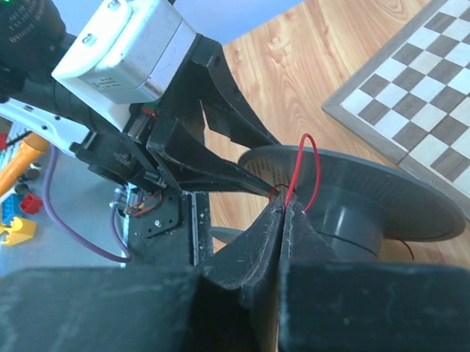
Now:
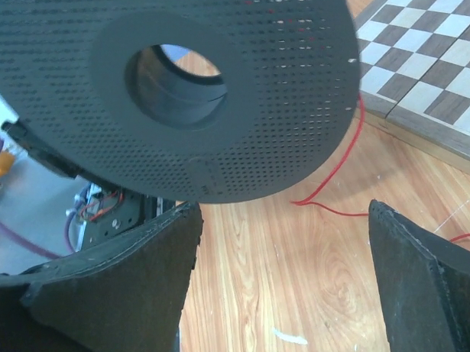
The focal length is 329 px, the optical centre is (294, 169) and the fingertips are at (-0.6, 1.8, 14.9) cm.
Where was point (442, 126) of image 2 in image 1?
[443, 182]
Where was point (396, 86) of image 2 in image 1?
[409, 135]
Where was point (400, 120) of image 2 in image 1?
[410, 169]
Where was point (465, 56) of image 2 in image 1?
out of view
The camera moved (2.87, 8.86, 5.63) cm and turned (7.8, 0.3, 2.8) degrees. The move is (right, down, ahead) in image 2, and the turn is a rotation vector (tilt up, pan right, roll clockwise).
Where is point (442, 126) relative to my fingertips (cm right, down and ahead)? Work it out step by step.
Same point in image 1: (443, 182)
Lens distortion: small
Corrected for the turn = (443, 182) rotated by (-7.8, -0.3, -2.8) degrees = (444, 220)
Parallax in y = 220 - 126 = 94 px
Pixels from centre = 220 - 169 = 51 px
Depth = (focal length * move down - pixels from centre * move ahead) / parallax = (329 * 8.86 - 51 * 5.63) / 94 = (2914.94 - 287.13) / 94 = 2627.81 / 94 = 28.0 cm
Right of the camera = (x - centre x) * depth / focal length = (442 - 294) * 28.0 / 329 = 12.6 cm
Down from the camera = (y - centre y) * depth / focal length = (126 - 169) * 28.0 / 329 = -3.7 cm
Offset = (right, down, depth) - fingertips = (12.6, -3.7, 28.0) - (-0.6, 1.8, 14.9) = (13.2, -5.5, 13.1) cm
Would closing now pinch that exact spot? no
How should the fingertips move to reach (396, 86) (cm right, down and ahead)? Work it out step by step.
Same point in image 1: (409, 135)
Lens distortion: small
Corrected for the turn = (409, 135) rotated by (-7.8, -0.3, -2.8) degrees = (406, 174)
Parallax in y = 174 - 86 = 88 px
Pixels from centre = 174 - 169 = 5 px
Depth = (focal length * move down - pixels from centre * move ahead) / parallax = (329 * 8.86 - 5 * 5.63) / 88 = (2914.94 - 28.15) / 88 = 2886.79 / 88 = 32.8 cm
Right of the camera = (x - centre x) * depth / focal length = (396 - 294) * 32.8 / 329 = 10.2 cm
Down from the camera = (y - centre y) * depth / focal length = (86 - 169) * 32.8 / 329 = -8.3 cm
Offset = (right, down, depth) - fingertips = (10.2, -8.3, 32.8) - (-0.6, 1.8, 14.9) = (10.8, -10.1, 17.9) cm
Would closing now pinch that exact spot? no
